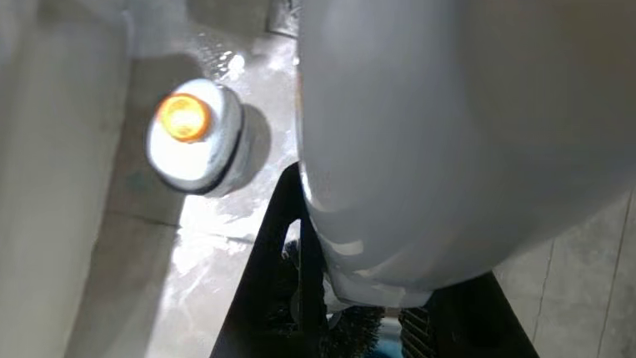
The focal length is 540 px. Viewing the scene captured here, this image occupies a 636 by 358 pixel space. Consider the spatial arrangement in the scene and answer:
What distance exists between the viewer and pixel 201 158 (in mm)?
372

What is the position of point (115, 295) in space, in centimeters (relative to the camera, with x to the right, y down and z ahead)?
(-22.1, 12.7, 57.6)

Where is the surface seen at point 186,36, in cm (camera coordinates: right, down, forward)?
(-14.6, -15.7, 59.9)

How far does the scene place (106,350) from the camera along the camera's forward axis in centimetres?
57.2

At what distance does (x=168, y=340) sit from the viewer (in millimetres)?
581

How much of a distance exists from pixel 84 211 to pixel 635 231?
1.978ft

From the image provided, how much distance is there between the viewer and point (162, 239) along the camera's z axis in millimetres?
585

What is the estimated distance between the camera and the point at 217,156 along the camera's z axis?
0.384 m

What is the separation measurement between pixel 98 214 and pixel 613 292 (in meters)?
0.579

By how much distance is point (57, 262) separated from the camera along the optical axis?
49.3cm

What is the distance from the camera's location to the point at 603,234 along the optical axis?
617 mm

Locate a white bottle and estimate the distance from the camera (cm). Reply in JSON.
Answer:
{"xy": [196, 135], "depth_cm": 34.3}

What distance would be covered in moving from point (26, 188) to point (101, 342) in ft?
0.752

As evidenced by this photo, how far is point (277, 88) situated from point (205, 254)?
7.92 inches

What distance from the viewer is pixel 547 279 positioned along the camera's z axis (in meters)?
0.605

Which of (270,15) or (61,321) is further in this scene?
(270,15)

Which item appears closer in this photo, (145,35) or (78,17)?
(78,17)
